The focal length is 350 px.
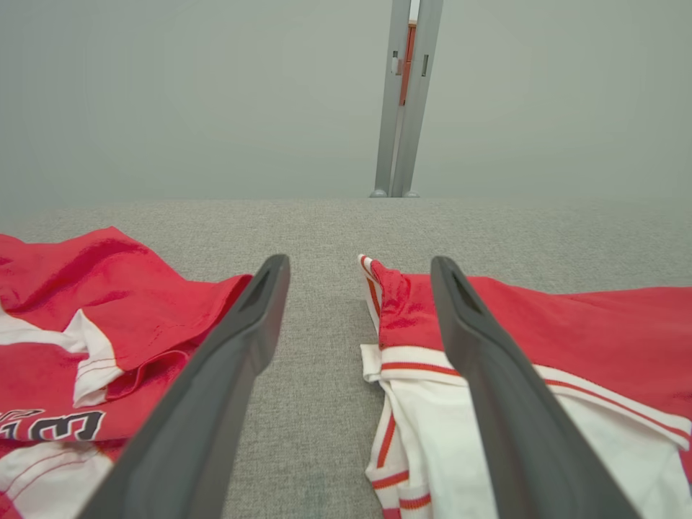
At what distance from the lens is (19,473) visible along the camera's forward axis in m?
0.138

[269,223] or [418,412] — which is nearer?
[418,412]

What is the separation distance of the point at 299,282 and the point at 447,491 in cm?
17.3

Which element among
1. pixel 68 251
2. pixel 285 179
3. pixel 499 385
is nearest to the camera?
pixel 499 385

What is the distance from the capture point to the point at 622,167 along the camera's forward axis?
0.796 m

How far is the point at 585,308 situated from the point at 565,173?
2.255 ft

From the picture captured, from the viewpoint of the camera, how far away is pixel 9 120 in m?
0.585

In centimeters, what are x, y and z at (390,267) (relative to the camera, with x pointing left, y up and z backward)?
(-3.7, -0.7, -29.9)

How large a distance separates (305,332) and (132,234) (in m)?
0.214

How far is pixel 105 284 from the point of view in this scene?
23.3 centimetres

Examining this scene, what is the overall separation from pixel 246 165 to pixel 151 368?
57.7 cm

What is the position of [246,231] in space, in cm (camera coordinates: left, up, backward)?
(9.6, 2.7, -34.3)

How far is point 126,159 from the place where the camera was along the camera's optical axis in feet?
2.149

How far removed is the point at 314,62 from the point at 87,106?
400 millimetres

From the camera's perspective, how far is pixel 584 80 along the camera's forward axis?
2.191 feet

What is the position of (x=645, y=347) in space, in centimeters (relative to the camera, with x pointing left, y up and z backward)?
(-18.3, -5.4, -21.0)

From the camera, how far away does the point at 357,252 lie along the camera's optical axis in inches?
12.48

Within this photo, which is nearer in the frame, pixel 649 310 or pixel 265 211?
pixel 649 310

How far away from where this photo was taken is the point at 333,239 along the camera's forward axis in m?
0.336

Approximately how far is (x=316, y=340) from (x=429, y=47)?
0.589 metres

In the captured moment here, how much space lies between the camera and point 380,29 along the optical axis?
0.585m

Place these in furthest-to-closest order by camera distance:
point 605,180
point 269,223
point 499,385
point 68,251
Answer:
point 605,180 > point 269,223 > point 68,251 > point 499,385

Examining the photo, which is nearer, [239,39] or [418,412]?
[418,412]
